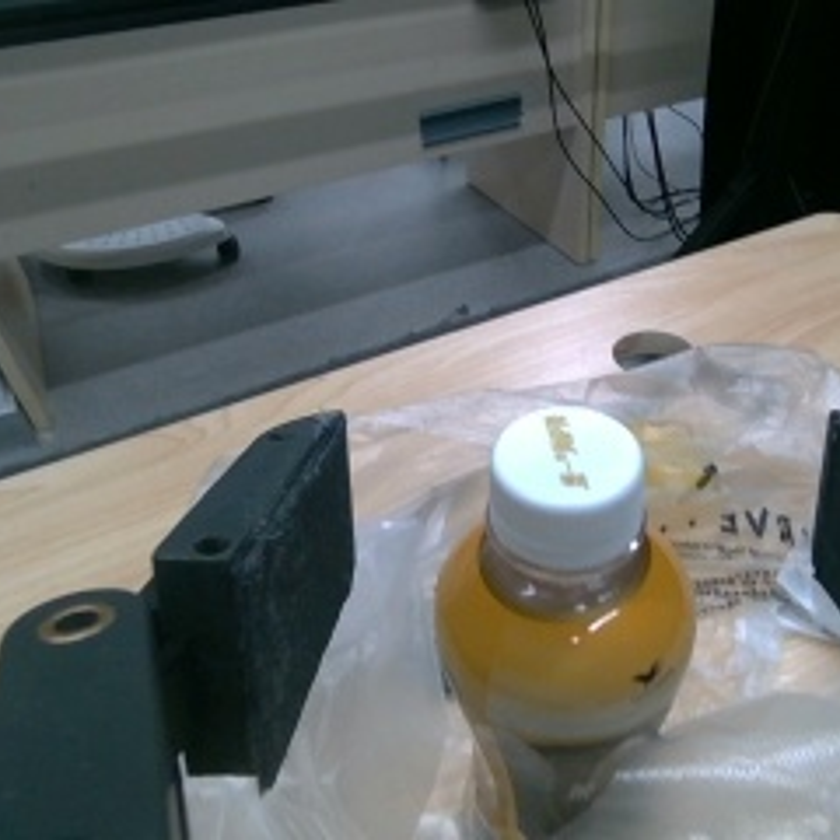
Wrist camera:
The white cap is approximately one inch in width.
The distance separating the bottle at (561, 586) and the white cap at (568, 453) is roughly one inch.
